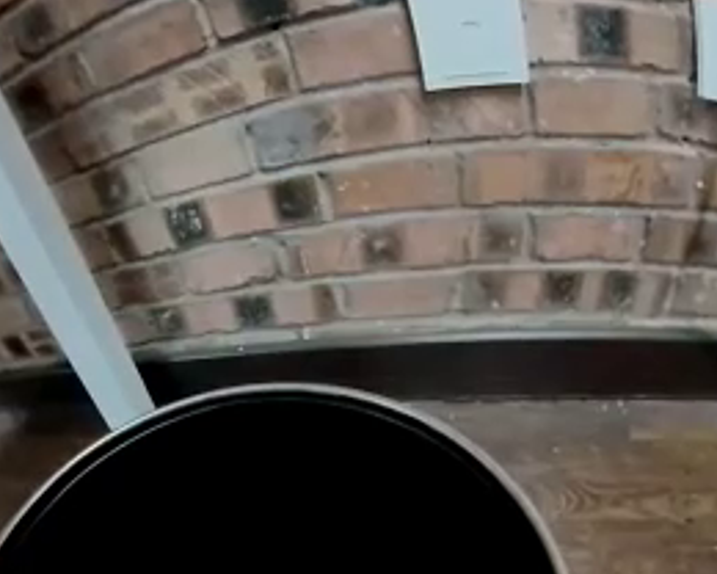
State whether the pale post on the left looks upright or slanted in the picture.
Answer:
Slanted
Would pixel (95,423) be more than 90 cm from the camera in this shot? Reply YES or NO.
Answer:
NO
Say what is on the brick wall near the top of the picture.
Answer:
White, paper-like sheets
How far back from the lens is the brick wall seen at (442,213)?
Answer:
I'd estimate 41.2 cm.
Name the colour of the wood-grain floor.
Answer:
The floor is brown.
